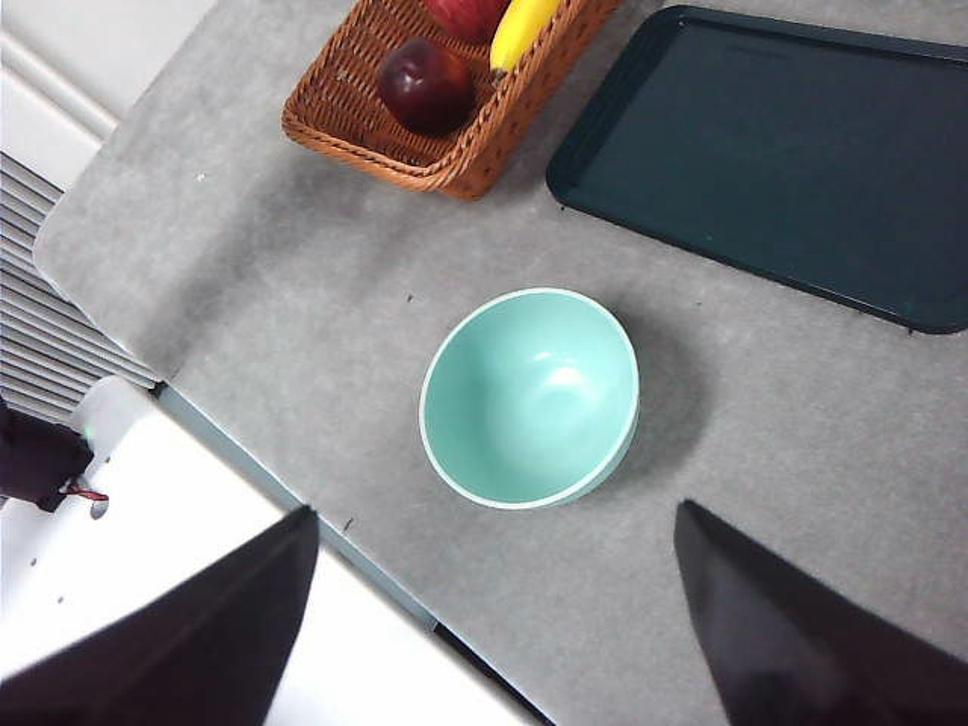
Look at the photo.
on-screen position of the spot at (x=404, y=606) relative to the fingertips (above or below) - below
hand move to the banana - 2.0 cm to the right, then 11.7 cm up, then 40.2 cm forward
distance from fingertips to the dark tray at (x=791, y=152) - 35.5 cm
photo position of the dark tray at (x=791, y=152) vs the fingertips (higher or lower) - higher
